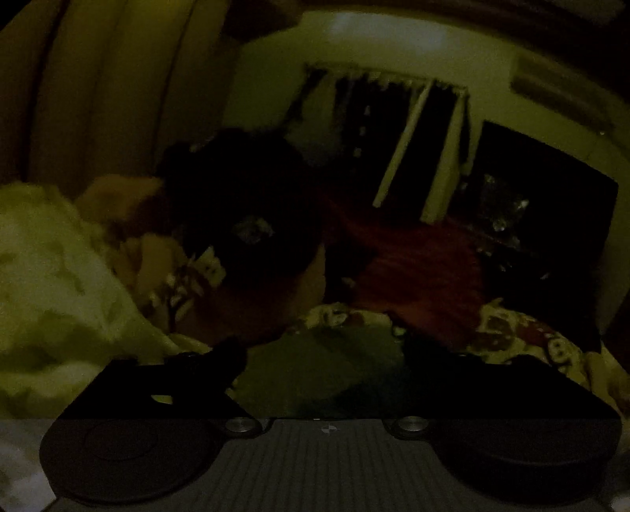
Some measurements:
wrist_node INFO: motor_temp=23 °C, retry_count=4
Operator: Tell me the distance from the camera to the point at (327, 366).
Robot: 0.8 ft
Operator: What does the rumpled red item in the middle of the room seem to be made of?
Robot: Soft fabric
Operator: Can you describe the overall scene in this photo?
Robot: It is a dimly lit room, seen from low down over a heap of rumpled fabric in pale, red, green and patterned colours. Behind the heap, clothes hang from a rack near a large dark screen, and a long unit is mounted high on the pale wall. Dark gripper parts fill the bottom of the view.
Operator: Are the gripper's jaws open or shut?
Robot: The jaws are open, with a wide gap between them.
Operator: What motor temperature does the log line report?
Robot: 23 °C
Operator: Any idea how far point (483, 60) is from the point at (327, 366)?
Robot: 7.4 ft
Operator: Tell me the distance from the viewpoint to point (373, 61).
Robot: 5.9 ft
